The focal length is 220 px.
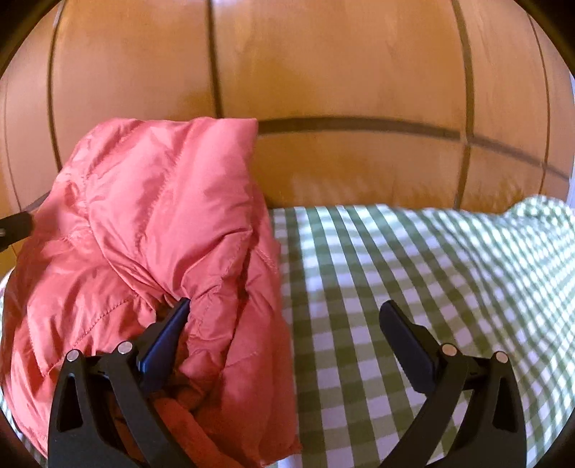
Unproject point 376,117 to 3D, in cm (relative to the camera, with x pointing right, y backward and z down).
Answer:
(14.5, -30.5, -20.3)

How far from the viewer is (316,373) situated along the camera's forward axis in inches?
7.08

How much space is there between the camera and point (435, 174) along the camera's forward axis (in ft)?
1.156

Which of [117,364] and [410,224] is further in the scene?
[410,224]

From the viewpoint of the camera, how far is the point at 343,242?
1.008ft

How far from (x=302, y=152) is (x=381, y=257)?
206mm

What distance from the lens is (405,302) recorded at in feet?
0.733

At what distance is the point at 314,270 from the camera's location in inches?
10.88

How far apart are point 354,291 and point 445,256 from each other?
6.03 inches

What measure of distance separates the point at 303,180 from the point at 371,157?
0.125 meters

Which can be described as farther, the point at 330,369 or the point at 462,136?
the point at 462,136

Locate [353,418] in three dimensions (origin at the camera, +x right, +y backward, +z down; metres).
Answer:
(0.055, -0.139, 0.149)

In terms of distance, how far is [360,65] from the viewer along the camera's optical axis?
0.255 metres

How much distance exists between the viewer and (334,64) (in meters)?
0.257

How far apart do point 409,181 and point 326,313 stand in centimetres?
30.0

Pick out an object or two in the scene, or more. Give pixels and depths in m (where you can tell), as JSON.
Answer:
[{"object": "jacket", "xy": [151, 223]}, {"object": "bare check cloth", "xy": [431, 270], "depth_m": 0.248}]

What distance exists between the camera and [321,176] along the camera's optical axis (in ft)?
1.208

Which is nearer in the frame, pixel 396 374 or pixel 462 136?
pixel 396 374
